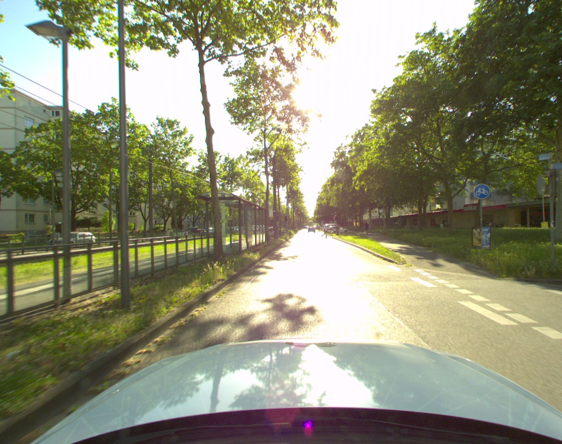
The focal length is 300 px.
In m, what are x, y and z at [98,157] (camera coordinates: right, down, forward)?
(-13.39, -4.72, 23.93)

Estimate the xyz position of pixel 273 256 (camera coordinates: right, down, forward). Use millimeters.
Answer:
(-329, 1704, 15237)

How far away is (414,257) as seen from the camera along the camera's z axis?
12.4 m

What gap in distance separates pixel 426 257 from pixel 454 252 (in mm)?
1324

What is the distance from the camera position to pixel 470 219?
54769 mm

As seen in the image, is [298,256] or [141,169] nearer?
[298,256]

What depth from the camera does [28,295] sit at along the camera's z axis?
230 inches

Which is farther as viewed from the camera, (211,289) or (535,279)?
(535,279)

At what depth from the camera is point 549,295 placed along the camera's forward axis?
5.81 meters

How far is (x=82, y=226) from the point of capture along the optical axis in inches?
1960

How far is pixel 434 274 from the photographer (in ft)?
29.2

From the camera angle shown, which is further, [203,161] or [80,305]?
[203,161]

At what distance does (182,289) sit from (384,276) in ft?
18.4

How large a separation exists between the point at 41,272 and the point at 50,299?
6586 millimetres

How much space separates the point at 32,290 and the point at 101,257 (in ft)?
37.5

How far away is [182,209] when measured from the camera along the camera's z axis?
68.2m

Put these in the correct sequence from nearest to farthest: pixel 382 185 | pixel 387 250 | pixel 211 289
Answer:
pixel 211 289 < pixel 387 250 < pixel 382 185

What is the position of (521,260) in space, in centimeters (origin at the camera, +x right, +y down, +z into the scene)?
(714, 113, 843)

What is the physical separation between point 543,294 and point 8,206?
189 feet

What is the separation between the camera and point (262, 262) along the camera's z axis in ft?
41.7

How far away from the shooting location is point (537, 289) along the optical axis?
21.2 ft

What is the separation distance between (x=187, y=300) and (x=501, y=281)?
7.83 m

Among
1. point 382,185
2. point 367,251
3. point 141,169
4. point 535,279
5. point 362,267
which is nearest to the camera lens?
point 535,279
